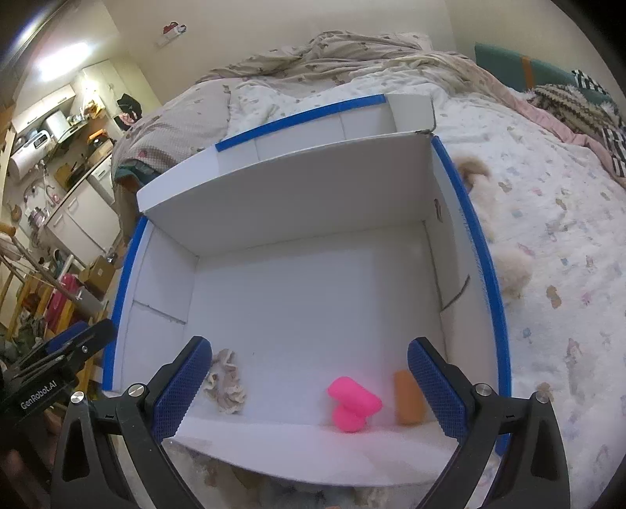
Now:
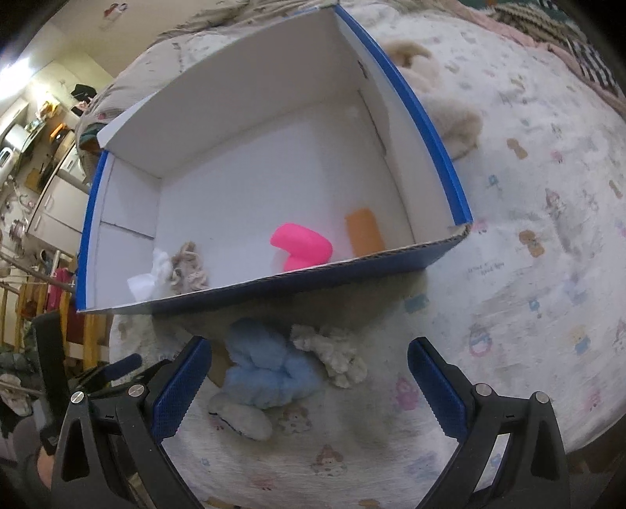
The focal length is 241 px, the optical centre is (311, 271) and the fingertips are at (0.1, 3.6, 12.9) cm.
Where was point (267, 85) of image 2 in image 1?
[336, 202]
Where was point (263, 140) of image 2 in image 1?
[319, 259]
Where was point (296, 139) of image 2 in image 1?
[354, 267]
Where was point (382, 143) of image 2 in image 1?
[440, 296]
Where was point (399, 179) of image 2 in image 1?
[450, 343]
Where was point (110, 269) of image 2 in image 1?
[139, 352]
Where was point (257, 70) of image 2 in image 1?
[330, 186]
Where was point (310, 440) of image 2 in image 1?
out of view
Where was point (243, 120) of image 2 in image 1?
[301, 228]
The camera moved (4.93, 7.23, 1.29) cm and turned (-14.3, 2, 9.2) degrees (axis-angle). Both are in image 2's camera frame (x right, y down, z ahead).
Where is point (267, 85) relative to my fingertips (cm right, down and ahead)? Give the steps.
In image 1: (336, 202)
Lens distortion: too large to triangulate
Depth: about 20.0 cm
Right of the camera: about -4.8 cm
Down from the camera: about -20.2 cm
Offset = (right, down, depth) - fingertips = (-4.8, -20.2, 20.0) - (0.1, 3.6, 12.9) = (-4.9, -23.8, 7.1) cm
Between the fingers? no
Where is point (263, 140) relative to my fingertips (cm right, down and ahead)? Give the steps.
In image 1: (319, 259)
Lens distortion: too large to triangulate
Depth: about 25.1 cm
Right of the camera: about -5.6 cm
Down from the camera: about -15.5 cm
Offset = (right, down, depth) - fingertips = (-5.6, -15.5, 25.1) - (0.1, 3.6, 12.9) = (-5.7, -19.1, 12.2) cm
Between the fingers? no
